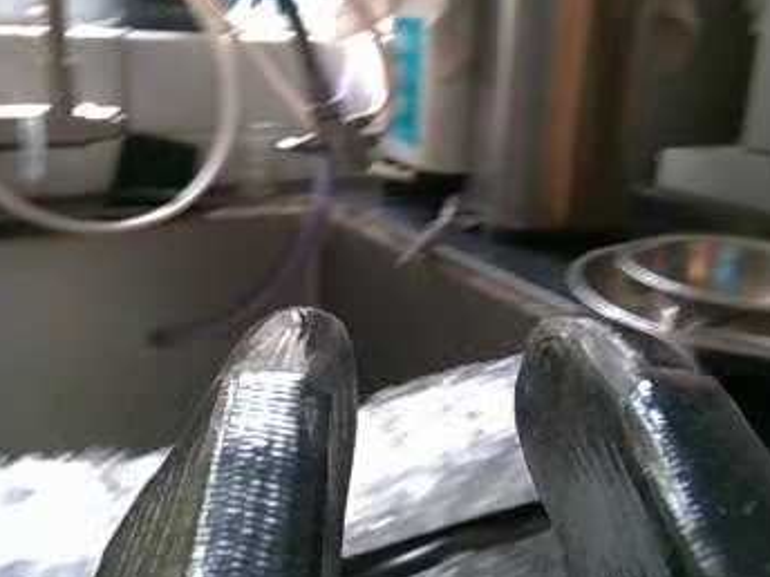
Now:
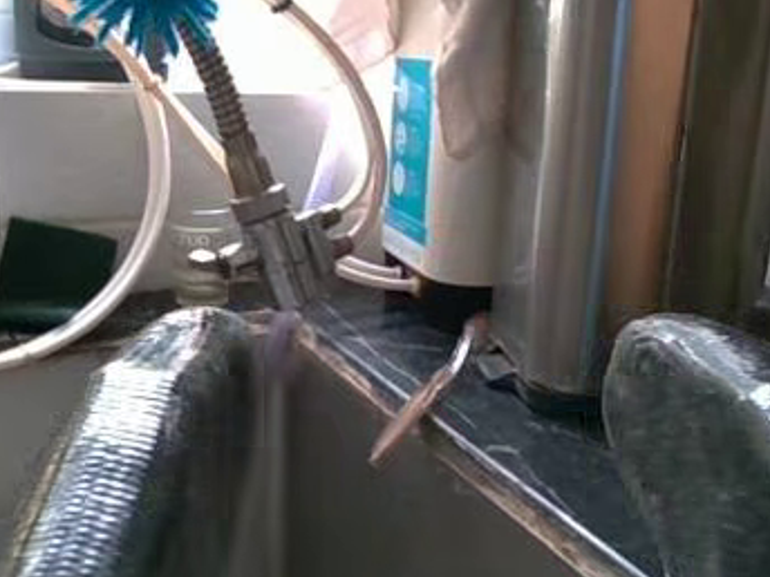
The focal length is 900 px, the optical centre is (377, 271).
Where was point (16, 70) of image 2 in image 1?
[121, 22]
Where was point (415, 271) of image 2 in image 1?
[410, 165]
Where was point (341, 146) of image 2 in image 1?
[357, 76]
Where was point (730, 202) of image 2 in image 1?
[616, 110]
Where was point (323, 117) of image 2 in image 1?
[343, 56]
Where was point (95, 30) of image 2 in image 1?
[222, 0]
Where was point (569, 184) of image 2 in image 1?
[517, 99]
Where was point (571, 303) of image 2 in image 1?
[518, 174]
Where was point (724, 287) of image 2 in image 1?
[613, 165]
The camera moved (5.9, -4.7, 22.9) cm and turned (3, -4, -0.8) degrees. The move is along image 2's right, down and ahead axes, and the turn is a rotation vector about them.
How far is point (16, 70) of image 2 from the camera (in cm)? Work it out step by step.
In image 1: (121, 22)
Lens distortion: small
With the camera's turn undone = (121, 22) rotated by (-3, 4, 0.8) degrees = (194, 73)
Parallax in x = 194 - 16 = 178 px
Pixels from centre = 194 - 377 = -183 px
Depth = (focal length × move right - pixels from centre × move ahead) / parallax = (900 × 5.9 - (-183) × 22.9) / 178 = (5310 - (-4190.7)) / 178 = 9500.7 / 178 = 53.4 cm
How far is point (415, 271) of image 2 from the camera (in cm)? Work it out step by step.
In image 1: (410, 165)
Lens distortion: small
With the camera's turn undone = (410, 165) rotated by (-3, 4, 0.8) degrees = (474, 213)
Parallax in x = 474 - 415 = 59 px
Pixels from centre = 474 - 377 = 97 px
Depth = (focal length × move right - pixels from centre × move ahead) / parallax = (900 × 5.9 - 97 × 22.9) / 59 = (5310 - 2221.3) / 59 = 3088.7 / 59 = 52.4 cm
